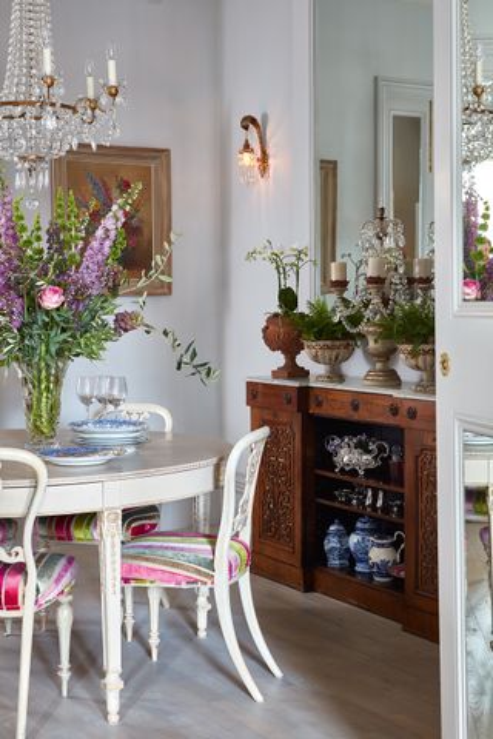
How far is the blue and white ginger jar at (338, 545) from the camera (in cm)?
483.2
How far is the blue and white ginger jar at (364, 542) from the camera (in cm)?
471.5
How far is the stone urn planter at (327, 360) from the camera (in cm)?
488.3
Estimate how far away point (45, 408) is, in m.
3.84
